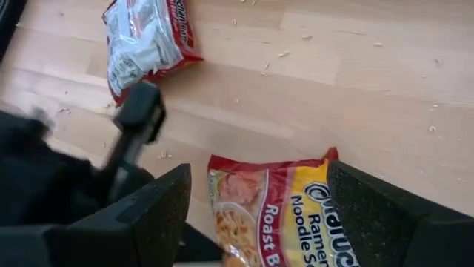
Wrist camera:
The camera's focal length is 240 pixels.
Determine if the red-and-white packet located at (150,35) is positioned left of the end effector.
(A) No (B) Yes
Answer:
(B) Yes
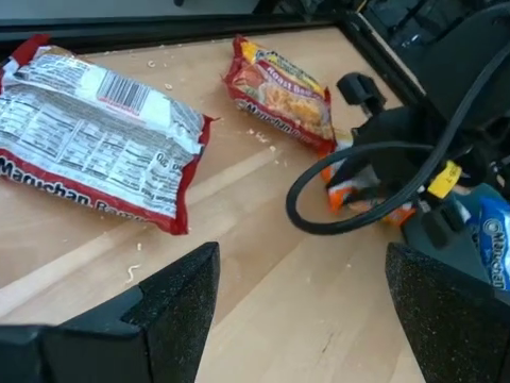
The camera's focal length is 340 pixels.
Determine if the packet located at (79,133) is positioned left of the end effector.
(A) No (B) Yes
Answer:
(B) Yes
